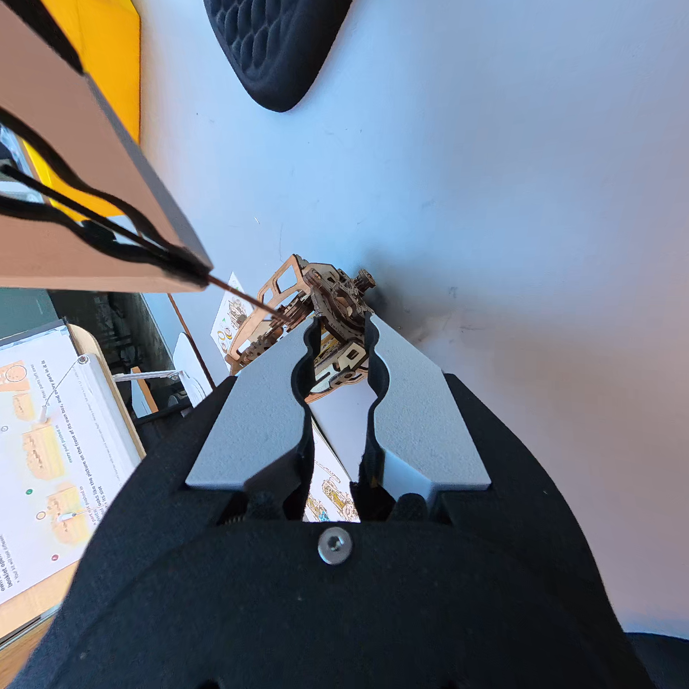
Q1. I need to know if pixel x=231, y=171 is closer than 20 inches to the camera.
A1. yes

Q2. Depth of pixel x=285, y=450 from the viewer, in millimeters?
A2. 71 millimeters

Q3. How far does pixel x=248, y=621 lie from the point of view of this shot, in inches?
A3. 1.7 inches

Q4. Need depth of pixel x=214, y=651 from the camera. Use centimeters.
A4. 4.0 centimeters

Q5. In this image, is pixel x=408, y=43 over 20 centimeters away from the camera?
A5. no

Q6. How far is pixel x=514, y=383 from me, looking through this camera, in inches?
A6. 5.7 inches

